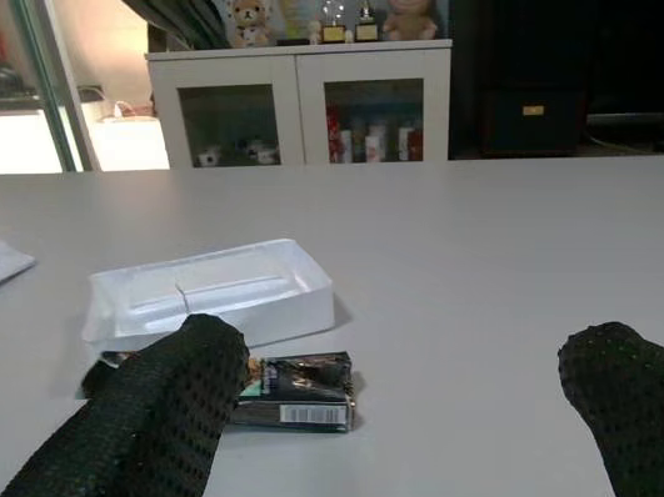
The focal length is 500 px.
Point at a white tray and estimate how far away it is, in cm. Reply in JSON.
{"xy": [206, 300], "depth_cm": 31.5}
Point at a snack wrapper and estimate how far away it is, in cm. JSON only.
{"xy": [293, 390], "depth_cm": 23.9}
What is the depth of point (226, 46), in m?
1.288
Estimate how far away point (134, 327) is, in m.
0.294
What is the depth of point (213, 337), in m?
0.090
